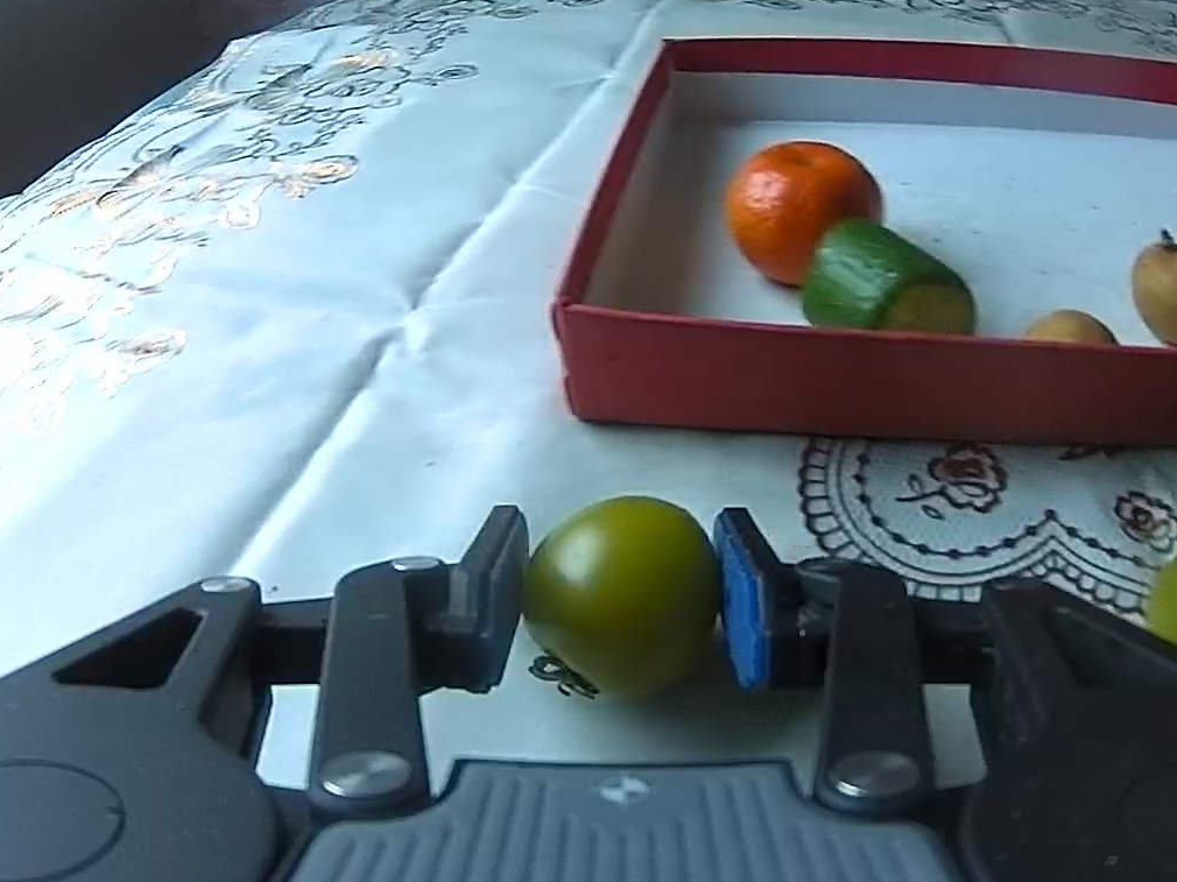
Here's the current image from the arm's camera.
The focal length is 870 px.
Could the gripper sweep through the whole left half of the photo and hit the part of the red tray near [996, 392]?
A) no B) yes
A
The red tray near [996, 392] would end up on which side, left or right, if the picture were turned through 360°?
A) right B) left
A
